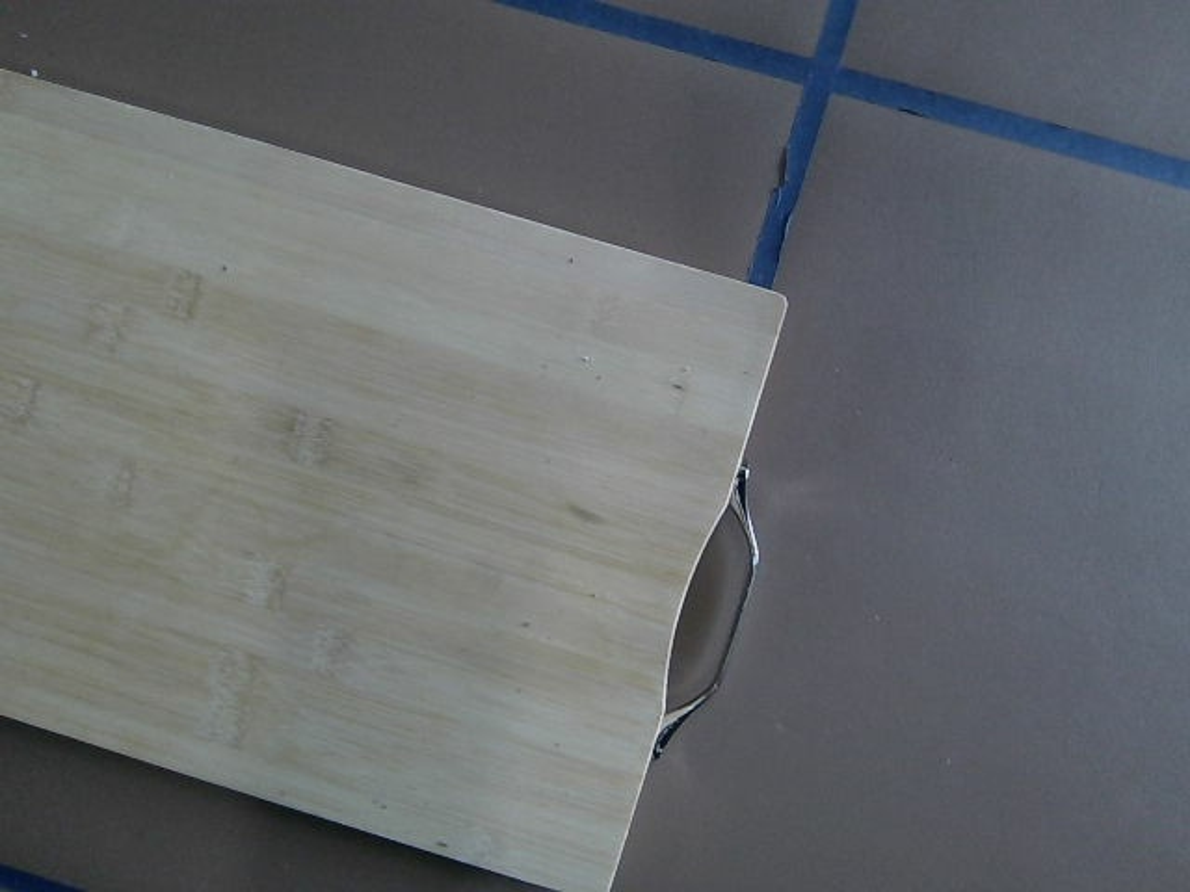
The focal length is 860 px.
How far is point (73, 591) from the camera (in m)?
0.34
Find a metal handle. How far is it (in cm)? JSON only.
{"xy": [737, 502], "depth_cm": 33.0}
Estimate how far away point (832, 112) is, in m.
0.33
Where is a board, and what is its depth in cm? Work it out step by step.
Position in the image: (369, 454)
Edge pixels: (218, 783), (395, 182)
Apparent span = √((395 − 218)² + (783 − 182)²) = 627 px
True span ≈ 24.2 cm
Depth = focal length × true span / apparent span = 860 × 24.2 / 627 = 33.2 cm
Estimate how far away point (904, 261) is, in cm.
32.8
